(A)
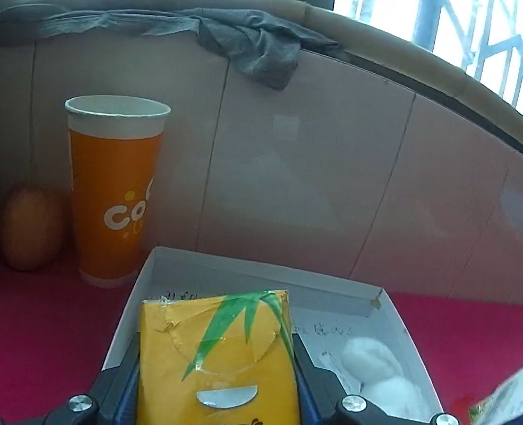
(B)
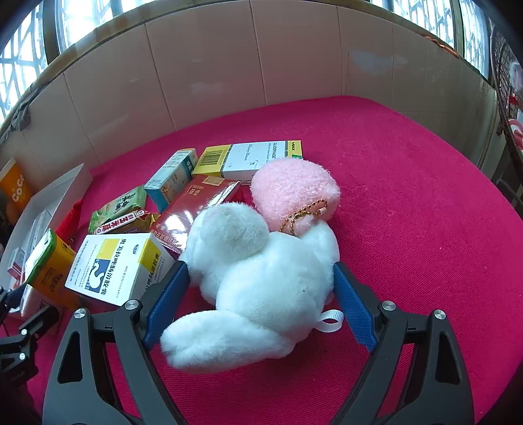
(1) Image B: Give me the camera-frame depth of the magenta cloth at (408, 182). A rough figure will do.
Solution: 18 centimetres
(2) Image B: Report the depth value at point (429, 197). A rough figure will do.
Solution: 16 centimetres
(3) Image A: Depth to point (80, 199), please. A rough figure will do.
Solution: 23 centimetres
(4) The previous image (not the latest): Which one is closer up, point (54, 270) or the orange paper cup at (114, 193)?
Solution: the orange paper cup at (114, 193)
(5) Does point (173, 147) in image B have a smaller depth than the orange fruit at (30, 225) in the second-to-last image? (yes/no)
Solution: no
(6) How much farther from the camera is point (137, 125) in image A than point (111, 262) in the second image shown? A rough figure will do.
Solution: 11 centimetres
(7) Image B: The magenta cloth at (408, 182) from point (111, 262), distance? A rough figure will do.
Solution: 28 centimetres
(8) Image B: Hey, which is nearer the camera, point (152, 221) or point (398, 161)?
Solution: point (152, 221)
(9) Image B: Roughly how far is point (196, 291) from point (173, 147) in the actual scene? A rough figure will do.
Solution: 26 centimetres
